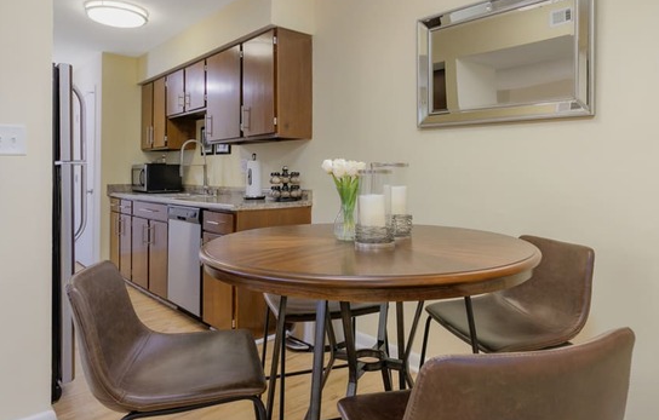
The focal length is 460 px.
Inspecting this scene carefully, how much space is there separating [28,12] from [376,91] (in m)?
1.69

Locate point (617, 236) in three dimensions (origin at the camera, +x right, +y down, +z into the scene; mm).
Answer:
(1146, 106, 1768)

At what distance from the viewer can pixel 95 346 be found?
107 cm

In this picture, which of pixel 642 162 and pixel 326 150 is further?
pixel 326 150

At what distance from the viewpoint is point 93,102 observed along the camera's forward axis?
5.01 metres

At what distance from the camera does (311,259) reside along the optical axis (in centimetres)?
117

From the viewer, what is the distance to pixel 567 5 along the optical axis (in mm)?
1845

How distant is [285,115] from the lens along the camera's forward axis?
3.09 meters

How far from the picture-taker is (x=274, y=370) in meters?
1.47

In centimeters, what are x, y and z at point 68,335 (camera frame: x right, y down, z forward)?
(-125, 60, 226)

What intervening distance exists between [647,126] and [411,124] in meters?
1.15

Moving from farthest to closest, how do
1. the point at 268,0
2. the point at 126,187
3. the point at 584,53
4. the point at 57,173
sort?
the point at 126,187, the point at 268,0, the point at 57,173, the point at 584,53

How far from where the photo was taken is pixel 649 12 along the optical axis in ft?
5.41

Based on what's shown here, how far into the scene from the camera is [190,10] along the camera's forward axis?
3.56 meters

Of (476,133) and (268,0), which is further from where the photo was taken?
(268,0)

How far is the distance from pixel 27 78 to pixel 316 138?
66.4 inches

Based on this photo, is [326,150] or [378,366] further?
[326,150]

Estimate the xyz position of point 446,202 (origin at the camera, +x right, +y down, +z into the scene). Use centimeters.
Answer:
(61, -4, 238)

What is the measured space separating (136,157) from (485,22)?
13.3 ft

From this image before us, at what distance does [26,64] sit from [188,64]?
227 centimetres

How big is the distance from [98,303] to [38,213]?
92 cm

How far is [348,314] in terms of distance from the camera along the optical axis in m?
1.31

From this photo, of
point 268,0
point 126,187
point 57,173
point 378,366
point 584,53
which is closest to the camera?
point 378,366
